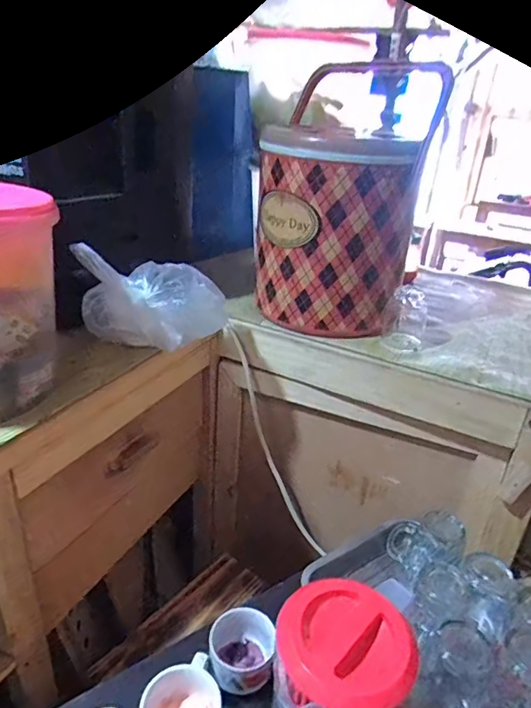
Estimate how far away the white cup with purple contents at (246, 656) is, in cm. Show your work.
Endpoints: (241, 606), (241, 696)
Physical size ~ 11.1 cm
Size in the image = 696 - 606 = 90 px
Focal length ~ 510 px
Distance from the camera = focal length * physical size / size in the image = 510 * 11.1 / 90 = 62.9 cm
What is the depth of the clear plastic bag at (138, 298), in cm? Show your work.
Endpoints: (69, 247), (226, 323)
Physical size ~ 26.1 cm
Size in the image = sqrt((226 - 69)**2 + (323 - 247)**2) = 174 px
Distance from the camera = focal length * physical size / size in the image = 510 * 26.1 / 174 = 76.5 cm
